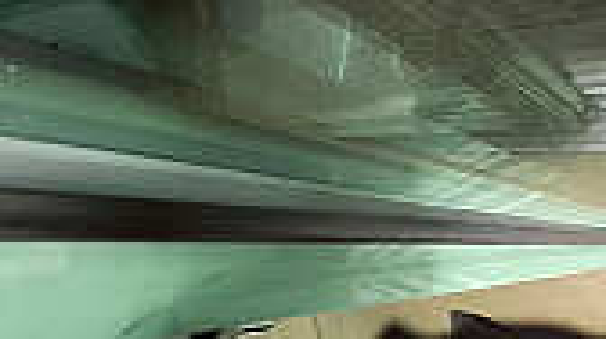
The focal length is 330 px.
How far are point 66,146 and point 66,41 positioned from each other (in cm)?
3.5

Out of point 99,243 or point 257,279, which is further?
point 257,279

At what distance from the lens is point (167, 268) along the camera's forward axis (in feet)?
0.38

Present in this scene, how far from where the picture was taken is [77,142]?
11.2cm

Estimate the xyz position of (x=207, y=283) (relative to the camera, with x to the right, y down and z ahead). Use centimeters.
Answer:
(-3.6, 4.3, 12.3)

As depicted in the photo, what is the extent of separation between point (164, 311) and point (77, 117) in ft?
0.24

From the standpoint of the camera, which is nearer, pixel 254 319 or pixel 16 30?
pixel 16 30

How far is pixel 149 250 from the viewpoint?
112mm

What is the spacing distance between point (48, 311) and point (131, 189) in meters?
0.04

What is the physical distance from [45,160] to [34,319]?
4.8 cm

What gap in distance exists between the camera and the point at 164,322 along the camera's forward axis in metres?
0.11

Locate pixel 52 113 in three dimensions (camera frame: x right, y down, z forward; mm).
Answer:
(-84, -19, 110)

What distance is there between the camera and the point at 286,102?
172mm

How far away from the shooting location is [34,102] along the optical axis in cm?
10.8

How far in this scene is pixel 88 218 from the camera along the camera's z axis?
0.350 feet

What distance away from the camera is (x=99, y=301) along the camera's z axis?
0.10m

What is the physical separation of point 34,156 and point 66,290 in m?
0.04

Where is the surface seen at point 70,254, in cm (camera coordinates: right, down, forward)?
(-7.0, 2.6, 9.8)

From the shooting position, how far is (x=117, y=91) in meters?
0.12

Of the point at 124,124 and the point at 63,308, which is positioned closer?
the point at 63,308
